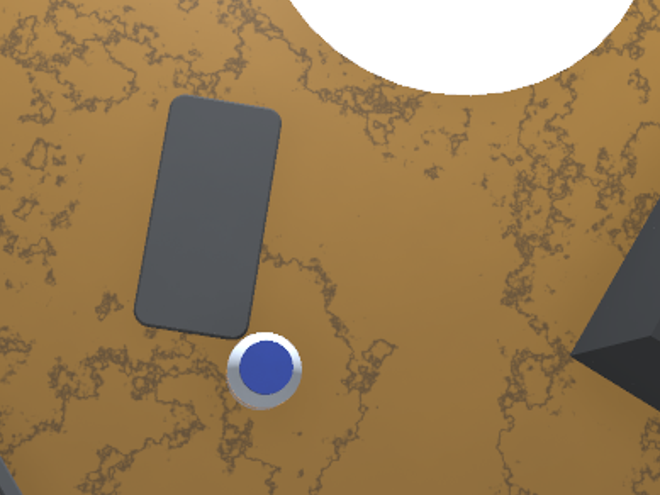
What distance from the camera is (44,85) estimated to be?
899 mm

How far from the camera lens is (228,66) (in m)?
0.911

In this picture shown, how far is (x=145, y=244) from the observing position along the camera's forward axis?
88.4 cm

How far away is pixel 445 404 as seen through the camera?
892mm

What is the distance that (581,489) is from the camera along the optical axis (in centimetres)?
89.2

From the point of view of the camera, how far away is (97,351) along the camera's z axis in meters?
0.879

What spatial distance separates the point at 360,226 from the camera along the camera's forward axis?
2.964 feet
